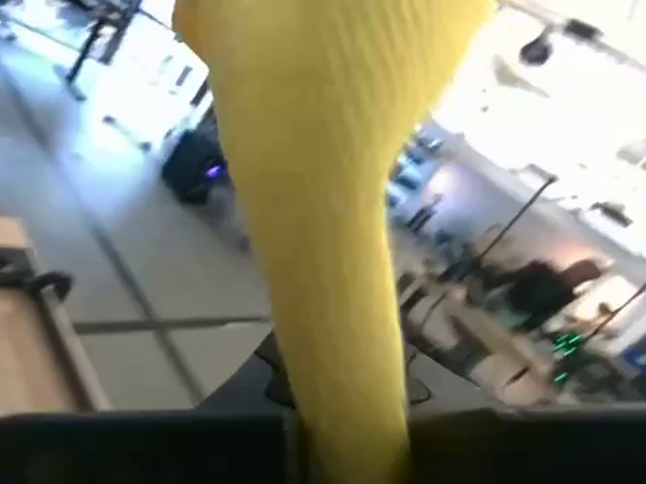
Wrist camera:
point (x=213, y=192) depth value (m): 3.8
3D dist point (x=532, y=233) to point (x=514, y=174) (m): 0.5
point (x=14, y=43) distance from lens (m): 4.1
